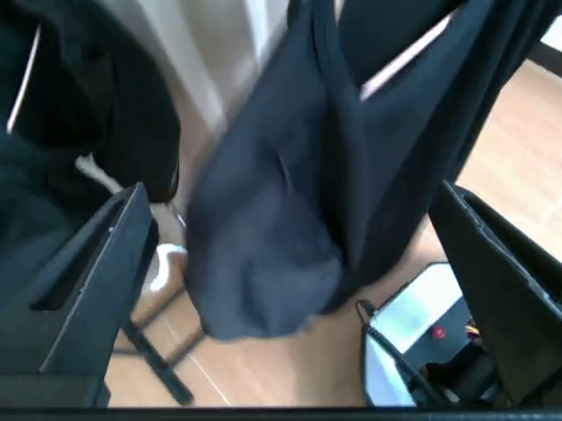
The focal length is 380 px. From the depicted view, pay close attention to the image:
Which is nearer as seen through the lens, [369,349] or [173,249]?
[369,349]

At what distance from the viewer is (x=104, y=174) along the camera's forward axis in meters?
0.451

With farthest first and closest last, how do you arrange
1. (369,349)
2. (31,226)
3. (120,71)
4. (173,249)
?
(173,249) > (369,349) > (120,71) > (31,226)

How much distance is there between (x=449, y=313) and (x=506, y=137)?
0.809 m

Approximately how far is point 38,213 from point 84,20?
10.26 inches

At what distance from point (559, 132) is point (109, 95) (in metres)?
1.572

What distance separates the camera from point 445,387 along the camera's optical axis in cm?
93.8

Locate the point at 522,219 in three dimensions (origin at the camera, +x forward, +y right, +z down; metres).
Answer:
(1.321, 0.821, 0.030)

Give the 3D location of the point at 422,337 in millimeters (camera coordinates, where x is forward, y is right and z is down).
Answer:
(991, 362, 327)

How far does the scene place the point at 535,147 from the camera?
142.0 centimetres

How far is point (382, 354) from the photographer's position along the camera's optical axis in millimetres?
994

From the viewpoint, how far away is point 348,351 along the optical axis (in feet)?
3.936

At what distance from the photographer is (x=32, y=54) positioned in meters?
0.382

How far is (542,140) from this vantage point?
4.689 feet

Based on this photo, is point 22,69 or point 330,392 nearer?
point 22,69

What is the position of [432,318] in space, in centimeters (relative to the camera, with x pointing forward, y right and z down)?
(99.4, 38.9, 27.9)

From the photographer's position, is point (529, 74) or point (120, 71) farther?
point (529, 74)

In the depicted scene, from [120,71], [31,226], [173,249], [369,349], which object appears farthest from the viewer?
[173,249]

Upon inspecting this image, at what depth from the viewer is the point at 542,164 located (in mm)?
1393

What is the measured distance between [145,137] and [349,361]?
94.0 cm

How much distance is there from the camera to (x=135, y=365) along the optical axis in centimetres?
125.6

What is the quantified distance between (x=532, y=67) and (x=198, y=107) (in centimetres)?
141.6

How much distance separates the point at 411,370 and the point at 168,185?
0.736 metres
